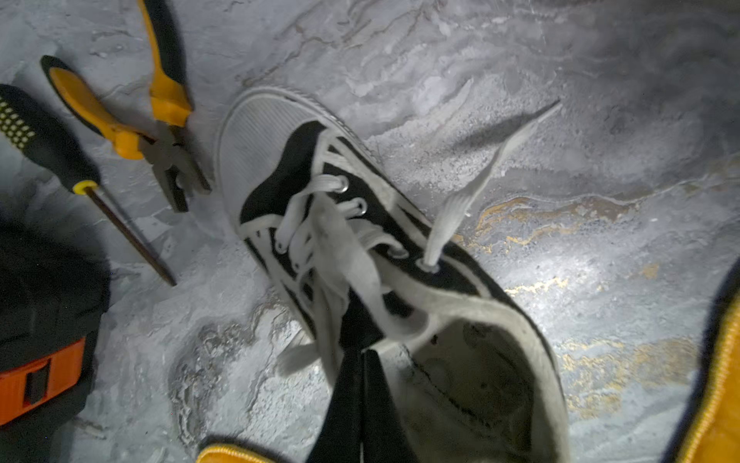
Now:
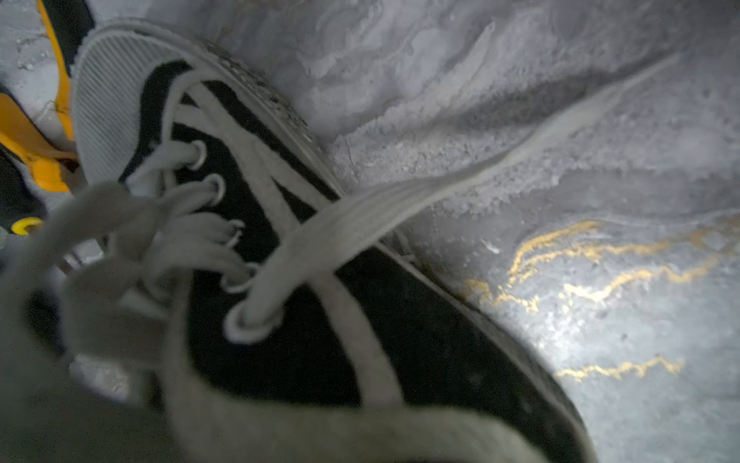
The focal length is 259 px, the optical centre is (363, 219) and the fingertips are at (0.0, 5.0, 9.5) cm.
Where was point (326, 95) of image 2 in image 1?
[364, 108]
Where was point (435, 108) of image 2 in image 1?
[436, 125]
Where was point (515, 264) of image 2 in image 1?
[479, 223]
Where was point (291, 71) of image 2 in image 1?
[340, 89]
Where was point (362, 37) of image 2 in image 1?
[392, 74]
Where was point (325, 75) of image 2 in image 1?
[365, 95]
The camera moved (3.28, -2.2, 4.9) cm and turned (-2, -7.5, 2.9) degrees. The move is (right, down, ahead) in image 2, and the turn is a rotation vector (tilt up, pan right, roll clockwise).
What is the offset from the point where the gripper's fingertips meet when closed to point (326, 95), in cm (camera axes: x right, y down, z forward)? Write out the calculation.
Same point in image 1: (364, 108)
Lens distortion: small
Corrected for the turn = (364, 108) rotated by (2, 7.5, -2.9) degrees = (392, 95)
Shift in x = 392 - 326 = 66 px
Pixels from centre = 392 - 363 = 29 px
Depth = (focal length · move right - pixels from centre · move ahead) / shift = (259 · 3.28 - 29 · 4.9) / 66 = (849.52 - 142.1) / 66 = 707.42 / 66 = 10.7 cm
Right of the camera ≈ -1.6 cm
Down from the camera ≈ -4.8 cm
From the fingertips = (right, down, depth) - fingertips = (-1.6, -4.8, 10.7) - (0.0, 5.0, 9.5) = (-1.6, -9.8, 1.2) cm
Between the fingers? no
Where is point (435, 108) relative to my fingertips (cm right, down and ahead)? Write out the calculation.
Same point in image 1: (436, 125)
Lens distortion: small
Corrected for the turn = (436, 125) rotated by (2, 7.5, -2.9) degrees = (470, 105)
Shift in x = 470 - 435 = 35 px
Pixels from centre = 470 - 363 = 107 px
Depth = (focal length · move right - pixels from centre · move ahead) / shift = (259 · 3.28 - 107 · 4.9) / 35 = (849.52 - 524.3) / 35 = 325.22 / 35 = 9.3 cm
Right of the camera ≈ 2.6 cm
Down from the camera ≈ -3.7 cm
From the fingertips = (right, down, depth) - fingertips = (2.6, -3.7, 9.3) - (0.0, 5.0, 9.5) = (2.6, -8.7, -0.2) cm
Between the fingers? no
